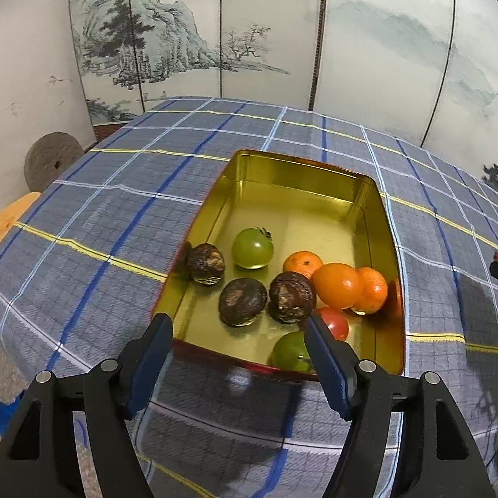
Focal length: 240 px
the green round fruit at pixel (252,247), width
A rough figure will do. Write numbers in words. Four centimetres
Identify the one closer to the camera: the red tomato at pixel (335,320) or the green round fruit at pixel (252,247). The red tomato
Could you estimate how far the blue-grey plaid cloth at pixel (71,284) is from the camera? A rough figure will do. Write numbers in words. Twenty-one centimetres
